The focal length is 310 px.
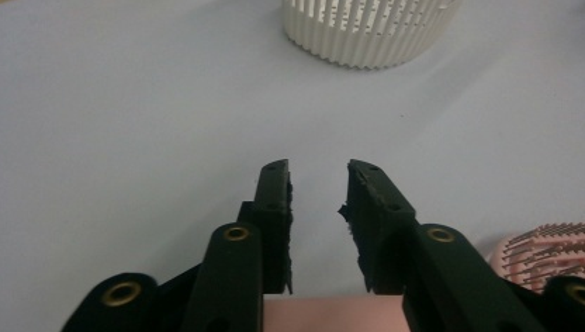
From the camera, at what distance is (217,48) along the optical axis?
0.227m

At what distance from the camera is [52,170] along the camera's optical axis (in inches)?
6.55

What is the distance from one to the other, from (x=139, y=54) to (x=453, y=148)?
0.738 ft

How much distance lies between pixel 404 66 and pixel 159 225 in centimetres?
20.1

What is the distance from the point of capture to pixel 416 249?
70mm

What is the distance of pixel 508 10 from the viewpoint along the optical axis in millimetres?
285

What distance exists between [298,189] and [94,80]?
0.155m

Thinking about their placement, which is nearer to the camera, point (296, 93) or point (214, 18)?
point (296, 93)

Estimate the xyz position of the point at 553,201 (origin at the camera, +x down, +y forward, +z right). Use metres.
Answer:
(0.021, 0.179, 0.155)

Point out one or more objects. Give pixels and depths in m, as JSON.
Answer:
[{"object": "pink handle", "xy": [332, 315], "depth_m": 0.137}]

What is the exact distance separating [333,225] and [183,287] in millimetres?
106

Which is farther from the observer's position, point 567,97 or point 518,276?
point 567,97

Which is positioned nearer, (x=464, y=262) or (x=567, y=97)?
(x=464, y=262)

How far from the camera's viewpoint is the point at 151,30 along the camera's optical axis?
0.233 meters

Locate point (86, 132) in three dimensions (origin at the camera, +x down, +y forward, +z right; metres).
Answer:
(-0.020, 0.181, -0.123)

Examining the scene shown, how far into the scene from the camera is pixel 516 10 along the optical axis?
0.286 m

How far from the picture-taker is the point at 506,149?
197 millimetres

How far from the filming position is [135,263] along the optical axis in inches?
5.69
